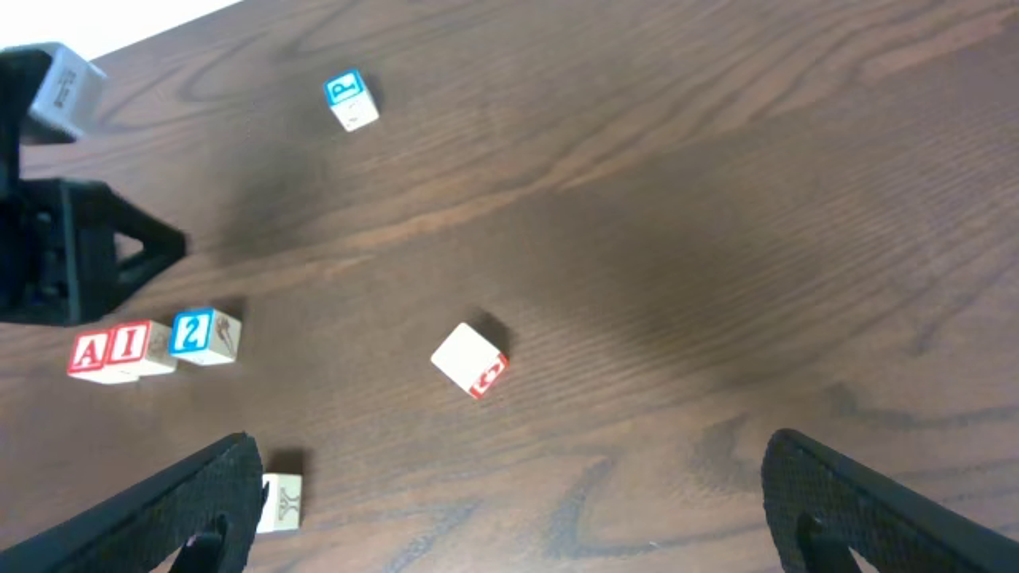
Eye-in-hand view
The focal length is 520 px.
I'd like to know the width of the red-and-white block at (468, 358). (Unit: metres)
0.037 metres
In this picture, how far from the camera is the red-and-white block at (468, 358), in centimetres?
30.0 centimetres
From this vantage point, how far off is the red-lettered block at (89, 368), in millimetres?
344 millimetres
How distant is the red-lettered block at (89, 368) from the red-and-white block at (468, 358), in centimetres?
26.2 centimetres
